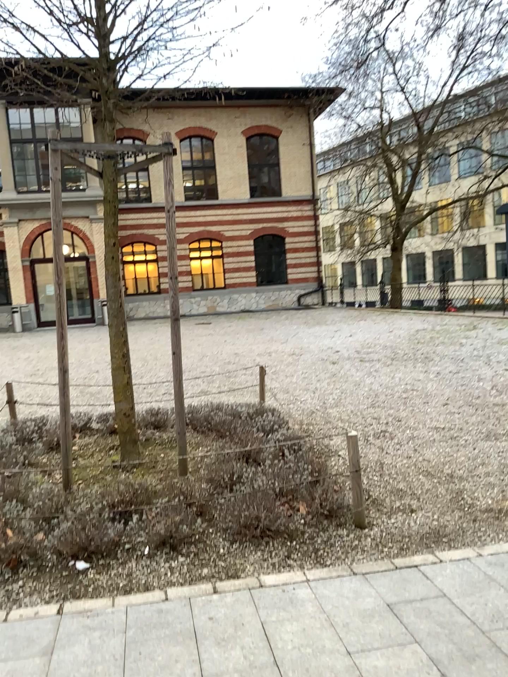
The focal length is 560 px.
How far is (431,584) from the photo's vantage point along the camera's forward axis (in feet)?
9.07

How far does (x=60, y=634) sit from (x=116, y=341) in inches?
91.8

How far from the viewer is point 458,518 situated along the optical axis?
11.5 feet

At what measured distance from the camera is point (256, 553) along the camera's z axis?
320cm

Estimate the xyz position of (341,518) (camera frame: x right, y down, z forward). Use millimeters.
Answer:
(561, 1187, 3555)

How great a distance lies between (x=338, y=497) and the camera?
370 centimetres

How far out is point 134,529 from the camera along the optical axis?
333 centimetres

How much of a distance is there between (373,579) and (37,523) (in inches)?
77.5

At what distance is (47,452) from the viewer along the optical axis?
4.41 metres

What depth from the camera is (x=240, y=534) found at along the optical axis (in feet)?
11.3

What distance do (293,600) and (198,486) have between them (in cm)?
127

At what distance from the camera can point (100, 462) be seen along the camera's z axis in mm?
4254

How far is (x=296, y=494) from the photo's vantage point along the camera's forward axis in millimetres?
3742

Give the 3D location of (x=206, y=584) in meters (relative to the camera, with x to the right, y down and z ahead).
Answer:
(-0.24, 1.31, 2.89)

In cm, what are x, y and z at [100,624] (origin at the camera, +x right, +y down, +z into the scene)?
(-69, 133, 255)
